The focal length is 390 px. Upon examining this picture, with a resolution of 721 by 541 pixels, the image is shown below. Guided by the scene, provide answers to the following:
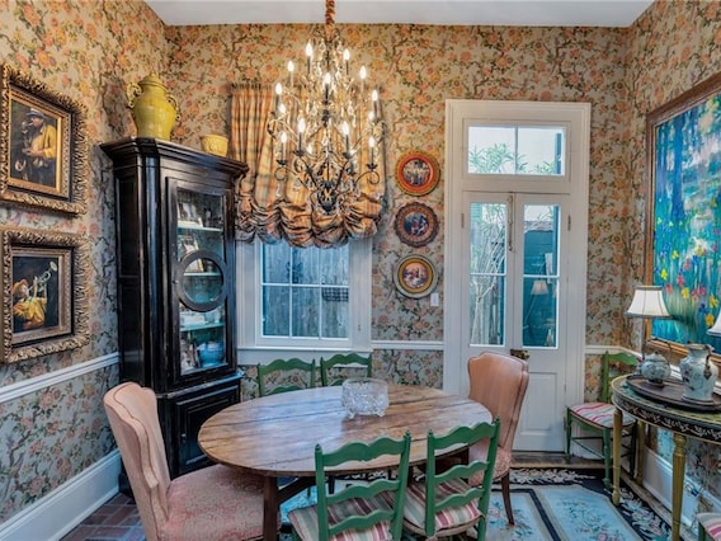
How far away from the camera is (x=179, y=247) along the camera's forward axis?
267 centimetres

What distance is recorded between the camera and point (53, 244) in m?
2.18

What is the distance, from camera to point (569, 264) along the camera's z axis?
3045mm

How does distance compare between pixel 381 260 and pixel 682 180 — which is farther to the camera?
pixel 381 260

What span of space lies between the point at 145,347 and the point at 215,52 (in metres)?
2.34

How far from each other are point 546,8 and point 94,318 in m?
3.73

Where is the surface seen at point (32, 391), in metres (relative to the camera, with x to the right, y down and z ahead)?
(-1.68, 0.62, 2.11)

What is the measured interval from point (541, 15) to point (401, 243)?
6.51 feet

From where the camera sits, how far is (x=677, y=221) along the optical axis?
240 cm

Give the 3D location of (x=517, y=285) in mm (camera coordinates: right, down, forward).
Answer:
(1246, 116, 3072)

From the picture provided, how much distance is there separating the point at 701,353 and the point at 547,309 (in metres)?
1.26

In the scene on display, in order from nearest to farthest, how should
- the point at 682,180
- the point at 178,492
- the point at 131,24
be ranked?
the point at 178,492 → the point at 682,180 → the point at 131,24

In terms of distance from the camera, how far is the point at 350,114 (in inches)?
78.7

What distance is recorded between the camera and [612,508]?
239 centimetres

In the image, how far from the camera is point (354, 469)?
151cm

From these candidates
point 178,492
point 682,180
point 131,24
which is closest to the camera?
point 178,492

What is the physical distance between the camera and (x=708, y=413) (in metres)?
1.76

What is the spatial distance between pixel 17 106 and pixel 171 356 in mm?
1542

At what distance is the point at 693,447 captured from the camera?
7.31 ft

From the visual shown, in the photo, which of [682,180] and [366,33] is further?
[366,33]

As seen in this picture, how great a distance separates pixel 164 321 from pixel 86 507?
1163 millimetres

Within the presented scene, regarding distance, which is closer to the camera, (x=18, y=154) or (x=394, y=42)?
(x=18, y=154)

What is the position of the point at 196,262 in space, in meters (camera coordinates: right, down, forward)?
(-1.14, -0.06, 2.80)
